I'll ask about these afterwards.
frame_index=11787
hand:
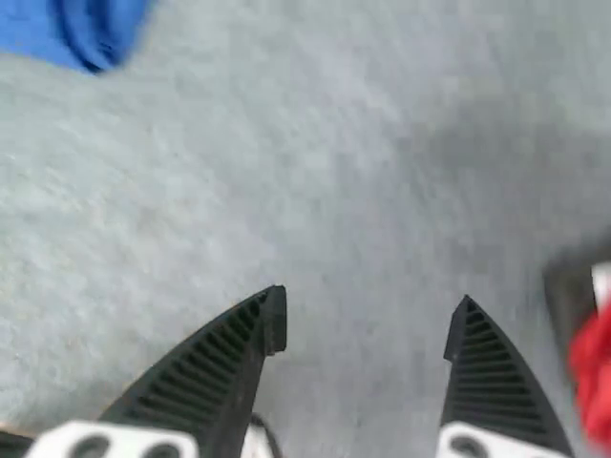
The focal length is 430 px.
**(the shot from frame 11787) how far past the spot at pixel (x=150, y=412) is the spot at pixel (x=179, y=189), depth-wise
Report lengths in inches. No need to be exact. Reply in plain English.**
Seen from the camera, the spot at pixel (x=179, y=189) lies further off than the spot at pixel (x=150, y=412) by about 6 inches.

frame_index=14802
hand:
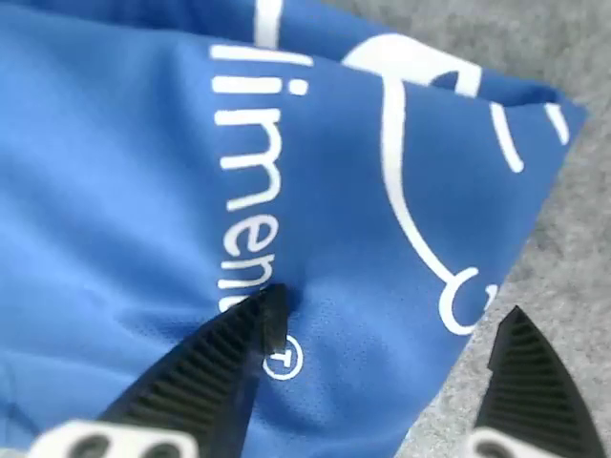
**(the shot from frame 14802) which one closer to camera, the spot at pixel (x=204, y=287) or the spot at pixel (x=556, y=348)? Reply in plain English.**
Of the spot at pixel (x=204, y=287) and the spot at pixel (x=556, y=348), the one in front from the camera's view is the spot at pixel (x=204, y=287).

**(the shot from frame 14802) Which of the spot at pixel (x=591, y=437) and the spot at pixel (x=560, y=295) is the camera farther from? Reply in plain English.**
Out of the spot at pixel (x=591, y=437) and the spot at pixel (x=560, y=295), the one further from the camera is the spot at pixel (x=560, y=295).

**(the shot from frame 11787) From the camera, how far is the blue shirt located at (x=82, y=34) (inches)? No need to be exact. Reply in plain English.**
The depth of the blue shirt located at (x=82, y=34) is 8 inches.

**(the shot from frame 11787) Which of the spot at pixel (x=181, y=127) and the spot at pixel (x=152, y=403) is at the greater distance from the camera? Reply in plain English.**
Checking the spot at pixel (x=181, y=127) against the spot at pixel (x=152, y=403), the farther from the camera turns out to be the spot at pixel (x=181, y=127).

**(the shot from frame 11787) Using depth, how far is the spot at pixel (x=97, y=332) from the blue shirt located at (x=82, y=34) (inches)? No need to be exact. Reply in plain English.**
The spot at pixel (x=97, y=332) and the blue shirt located at (x=82, y=34) sit about 6 inches from each other.

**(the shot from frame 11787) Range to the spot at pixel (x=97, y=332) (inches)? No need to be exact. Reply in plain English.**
From the lens, the spot at pixel (x=97, y=332) is about 10 inches away.

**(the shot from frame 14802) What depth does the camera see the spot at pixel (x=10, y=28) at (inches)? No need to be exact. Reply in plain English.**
The spot at pixel (x=10, y=28) lies at roughly 4 inches from the camera.

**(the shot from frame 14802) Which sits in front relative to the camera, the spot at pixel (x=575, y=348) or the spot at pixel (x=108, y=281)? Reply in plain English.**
Of the spot at pixel (x=575, y=348) and the spot at pixel (x=108, y=281), the camera is closer to the spot at pixel (x=108, y=281).

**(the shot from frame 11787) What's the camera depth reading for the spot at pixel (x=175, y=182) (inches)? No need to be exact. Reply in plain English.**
The camera sees the spot at pixel (x=175, y=182) at a depth of 9 inches.

